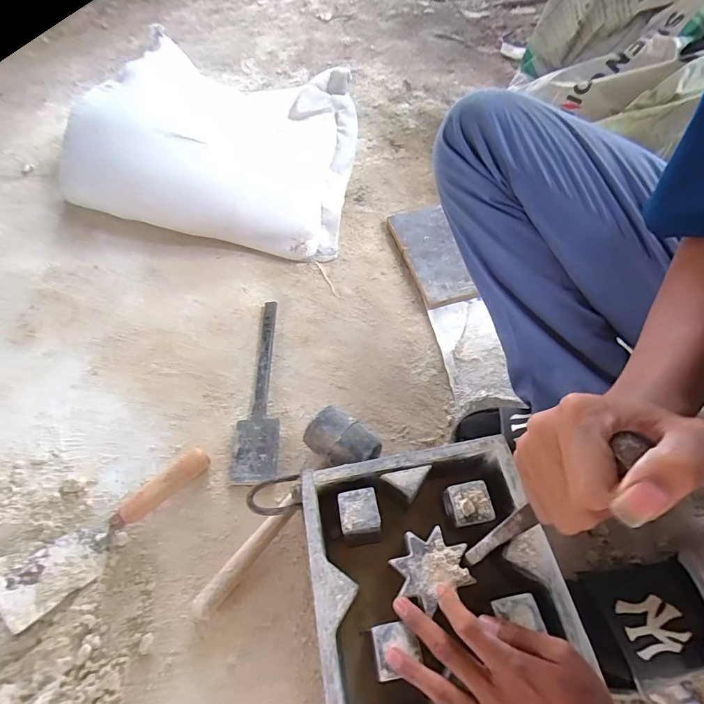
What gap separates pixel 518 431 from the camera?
0.51 metres

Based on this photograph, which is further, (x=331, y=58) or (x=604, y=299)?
(x=331, y=58)

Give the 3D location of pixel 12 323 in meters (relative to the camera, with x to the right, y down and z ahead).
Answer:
(-0.632, -0.054, 0.742)

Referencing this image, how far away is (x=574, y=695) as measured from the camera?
29.7 centimetres

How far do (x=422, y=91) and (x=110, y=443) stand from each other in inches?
49.69

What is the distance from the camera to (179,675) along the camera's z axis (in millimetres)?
454

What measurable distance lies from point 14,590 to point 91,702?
15.2 centimetres

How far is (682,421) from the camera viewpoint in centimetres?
20.6

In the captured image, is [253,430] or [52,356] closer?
[253,430]

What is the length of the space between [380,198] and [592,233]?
1.793 ft

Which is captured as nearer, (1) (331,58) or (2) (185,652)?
(2) (185,652)

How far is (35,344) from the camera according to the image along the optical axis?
719 mm

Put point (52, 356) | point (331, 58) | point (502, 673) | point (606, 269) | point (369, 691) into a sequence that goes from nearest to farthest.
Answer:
point (502, 673)
point (369, 691)
point (606, 269)
point (52, 356)
point (331, 58)

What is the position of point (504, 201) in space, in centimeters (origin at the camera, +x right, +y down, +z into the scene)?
(17.3, -17.1, 45.2)

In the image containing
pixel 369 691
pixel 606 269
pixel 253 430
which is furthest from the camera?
pixel 253 430

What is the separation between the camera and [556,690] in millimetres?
300

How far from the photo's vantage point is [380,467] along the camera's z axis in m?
0.43

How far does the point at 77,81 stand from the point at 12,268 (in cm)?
76.3

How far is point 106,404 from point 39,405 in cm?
11.1

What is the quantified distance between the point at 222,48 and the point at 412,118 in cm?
67.2

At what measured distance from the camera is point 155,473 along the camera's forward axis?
0.58 meters

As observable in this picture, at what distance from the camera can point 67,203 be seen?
3.023ft

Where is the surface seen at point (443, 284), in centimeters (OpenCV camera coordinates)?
(16.5, -12.1, 71.8)
